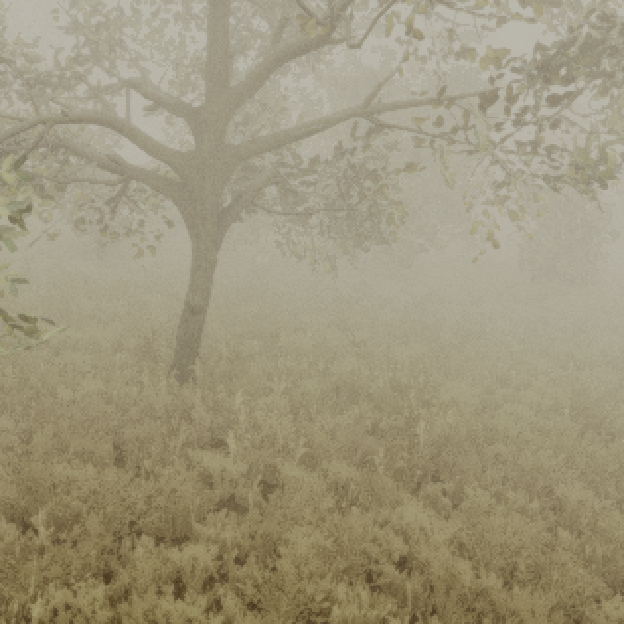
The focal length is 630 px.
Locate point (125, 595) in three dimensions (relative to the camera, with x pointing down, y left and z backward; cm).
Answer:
(236, 157, -501)

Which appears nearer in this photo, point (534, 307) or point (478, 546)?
point (478, 546)

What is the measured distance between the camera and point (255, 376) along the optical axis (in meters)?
9.56

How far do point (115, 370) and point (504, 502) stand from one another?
5.26 metres

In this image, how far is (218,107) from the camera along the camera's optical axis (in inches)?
335

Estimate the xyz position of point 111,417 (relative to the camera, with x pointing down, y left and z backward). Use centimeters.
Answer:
(129, 246, -739)

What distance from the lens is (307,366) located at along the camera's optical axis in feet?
32.4

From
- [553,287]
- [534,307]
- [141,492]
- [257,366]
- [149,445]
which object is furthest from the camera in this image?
[553,287]

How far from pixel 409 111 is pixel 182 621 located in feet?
56.5

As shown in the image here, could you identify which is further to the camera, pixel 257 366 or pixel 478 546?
pixel 257 366

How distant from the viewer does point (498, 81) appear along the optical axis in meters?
21.5

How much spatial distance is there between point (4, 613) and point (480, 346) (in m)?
10.1

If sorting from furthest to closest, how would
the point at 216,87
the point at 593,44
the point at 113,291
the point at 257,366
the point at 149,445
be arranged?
the point at 113,291, the point at 257,366, the point at 216,87, the point at 593,44, the point at 149,445

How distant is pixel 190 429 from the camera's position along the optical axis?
25.1ft

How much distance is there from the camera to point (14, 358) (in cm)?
847

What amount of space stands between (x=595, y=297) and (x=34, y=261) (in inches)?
617

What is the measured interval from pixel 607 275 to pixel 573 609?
19.4 metres

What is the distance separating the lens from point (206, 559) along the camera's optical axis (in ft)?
17.5

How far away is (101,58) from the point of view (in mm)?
11256

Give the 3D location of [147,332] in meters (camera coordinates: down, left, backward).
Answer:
(0.36, 2.84, -10.43)

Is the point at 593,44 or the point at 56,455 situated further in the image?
the point at 593,44

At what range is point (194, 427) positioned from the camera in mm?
7723

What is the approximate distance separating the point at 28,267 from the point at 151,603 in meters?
10.7
